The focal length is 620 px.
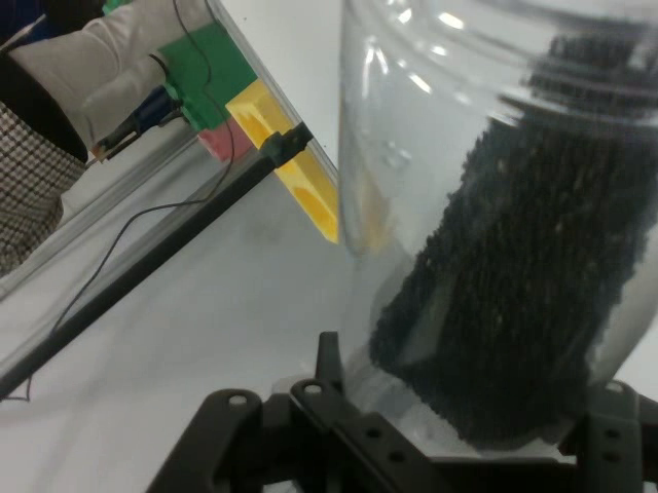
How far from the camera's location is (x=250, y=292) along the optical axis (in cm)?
147.0

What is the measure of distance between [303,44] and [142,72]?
4.758ft

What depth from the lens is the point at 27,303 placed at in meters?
2.26

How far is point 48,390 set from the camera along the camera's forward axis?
159.8 cm

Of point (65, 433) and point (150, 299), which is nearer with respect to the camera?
point (65, 433)

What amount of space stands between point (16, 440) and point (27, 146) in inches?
27.57

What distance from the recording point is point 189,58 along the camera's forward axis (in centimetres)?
199.2

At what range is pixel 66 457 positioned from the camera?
4.429 ft

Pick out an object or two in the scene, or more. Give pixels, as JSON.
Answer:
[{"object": "dark grains", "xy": [514, 299]}]

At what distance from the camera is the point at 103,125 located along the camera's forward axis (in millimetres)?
1739

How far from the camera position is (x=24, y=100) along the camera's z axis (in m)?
1.40

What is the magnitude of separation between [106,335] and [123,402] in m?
0.32

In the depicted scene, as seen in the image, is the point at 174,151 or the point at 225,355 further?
the point at 174,151

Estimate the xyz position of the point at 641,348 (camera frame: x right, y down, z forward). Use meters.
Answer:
(0.230, 0.076, 0.464)

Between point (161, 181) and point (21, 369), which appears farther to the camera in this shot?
point (161, 181)

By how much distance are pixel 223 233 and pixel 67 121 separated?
494 millimetres

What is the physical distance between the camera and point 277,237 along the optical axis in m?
1.59

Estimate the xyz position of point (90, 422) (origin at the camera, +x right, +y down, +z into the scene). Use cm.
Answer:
(-53.1, 39.5, 140.0)
